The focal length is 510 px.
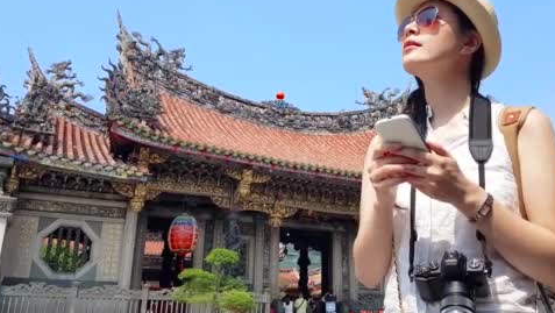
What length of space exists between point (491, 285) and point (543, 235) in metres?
0.17

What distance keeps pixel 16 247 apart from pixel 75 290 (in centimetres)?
165

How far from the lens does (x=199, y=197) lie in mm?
11177

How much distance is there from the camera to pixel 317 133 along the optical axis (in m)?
14.9

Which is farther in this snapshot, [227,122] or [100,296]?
[227,122]

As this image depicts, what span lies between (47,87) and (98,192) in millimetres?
2881

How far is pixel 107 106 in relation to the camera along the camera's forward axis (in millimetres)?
9738

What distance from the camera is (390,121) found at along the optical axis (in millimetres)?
1000

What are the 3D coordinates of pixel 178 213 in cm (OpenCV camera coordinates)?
(-215, 124, 1125)

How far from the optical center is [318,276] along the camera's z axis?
27297 mm

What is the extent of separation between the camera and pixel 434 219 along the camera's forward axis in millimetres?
1292

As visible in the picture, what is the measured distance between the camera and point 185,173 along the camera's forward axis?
34.6 ft

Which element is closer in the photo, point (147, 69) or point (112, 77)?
point (112, 77)

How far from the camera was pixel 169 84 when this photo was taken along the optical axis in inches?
544

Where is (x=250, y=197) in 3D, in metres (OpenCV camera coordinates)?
(-0.57, 0.87, 10.97)

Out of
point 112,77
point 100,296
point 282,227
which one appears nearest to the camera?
point 100,296

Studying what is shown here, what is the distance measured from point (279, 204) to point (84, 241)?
401cm

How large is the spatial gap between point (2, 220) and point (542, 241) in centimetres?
901

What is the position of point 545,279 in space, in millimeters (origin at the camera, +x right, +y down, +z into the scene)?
(625, 288, 1155)

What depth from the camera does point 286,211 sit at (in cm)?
1139

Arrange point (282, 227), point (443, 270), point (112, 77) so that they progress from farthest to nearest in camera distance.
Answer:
point (282, 227) → point (112, 77) → point (443, 270)

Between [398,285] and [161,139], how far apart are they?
8.35 m

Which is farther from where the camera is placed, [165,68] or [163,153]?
[165,68]
